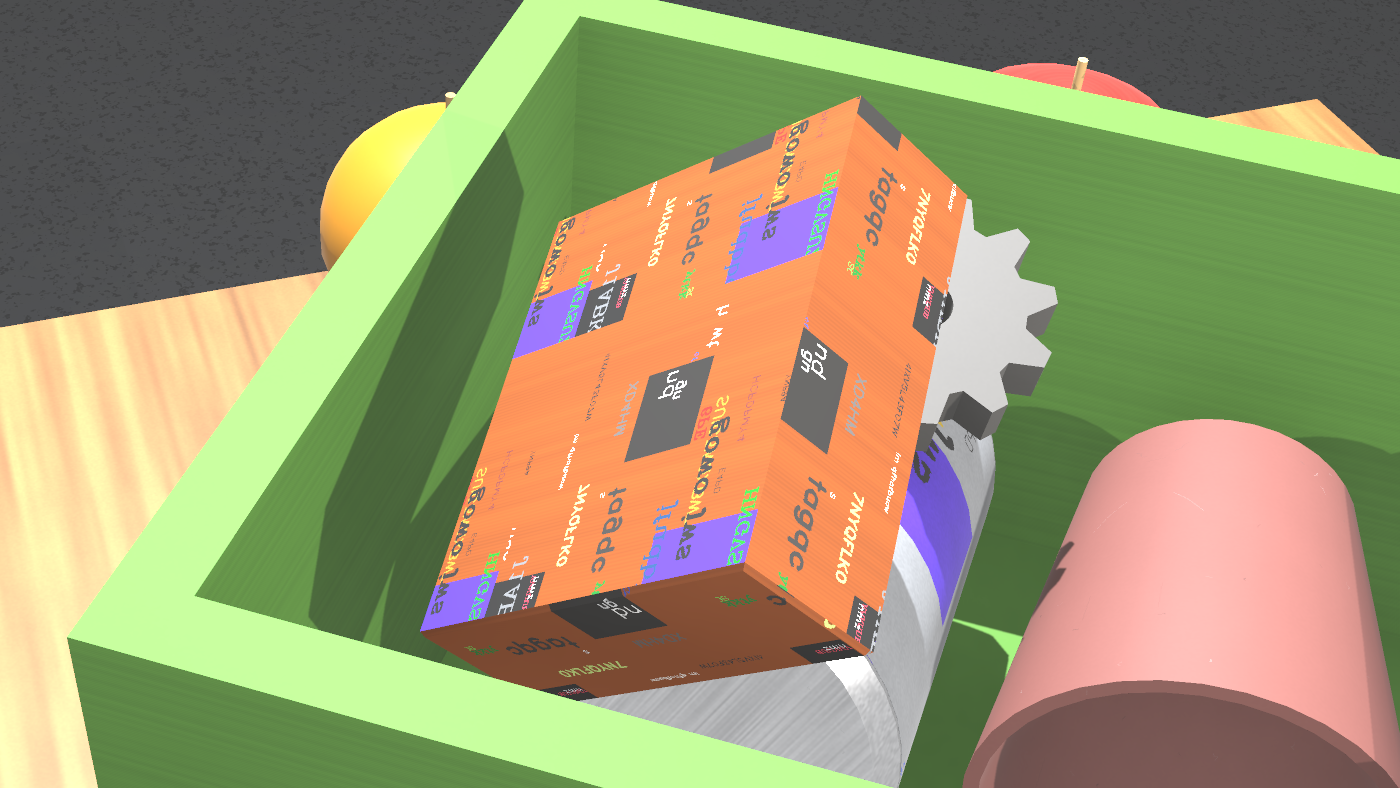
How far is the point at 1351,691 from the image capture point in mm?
335

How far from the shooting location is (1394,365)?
40.2 centimetres

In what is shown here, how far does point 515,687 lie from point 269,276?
65.84 inches

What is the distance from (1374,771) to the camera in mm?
326

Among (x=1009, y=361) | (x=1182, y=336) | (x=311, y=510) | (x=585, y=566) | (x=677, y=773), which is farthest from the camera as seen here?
(x=1182, y=336)

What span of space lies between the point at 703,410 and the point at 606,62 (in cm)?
14.8

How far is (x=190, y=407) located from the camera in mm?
478

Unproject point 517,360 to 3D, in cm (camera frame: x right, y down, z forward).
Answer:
(-3.1, -0.6, 32.8)

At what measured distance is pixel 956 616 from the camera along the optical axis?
1.450 feet

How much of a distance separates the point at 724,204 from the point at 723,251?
1.1 cm

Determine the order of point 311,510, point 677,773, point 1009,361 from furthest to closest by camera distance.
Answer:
1. point 1009,361
2. point 311,510
3. point 677,773

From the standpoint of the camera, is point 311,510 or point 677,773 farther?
point 311,510

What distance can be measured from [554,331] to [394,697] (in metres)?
0.083

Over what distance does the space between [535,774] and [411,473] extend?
4.61 inches

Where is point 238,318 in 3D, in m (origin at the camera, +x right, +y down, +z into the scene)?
(-0.122, -0.020, 0.505)

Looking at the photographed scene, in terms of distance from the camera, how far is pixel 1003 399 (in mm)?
356

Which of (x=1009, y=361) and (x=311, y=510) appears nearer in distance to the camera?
(x=311, y=510)

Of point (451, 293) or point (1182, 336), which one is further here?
point (1182, 336)

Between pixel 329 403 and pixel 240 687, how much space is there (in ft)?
0.200

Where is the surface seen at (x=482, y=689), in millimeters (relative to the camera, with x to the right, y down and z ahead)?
(-30, 41, 265)

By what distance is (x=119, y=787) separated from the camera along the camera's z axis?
0.287 metres

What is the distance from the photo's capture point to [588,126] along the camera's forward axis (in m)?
0.419

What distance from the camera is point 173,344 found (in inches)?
19.50
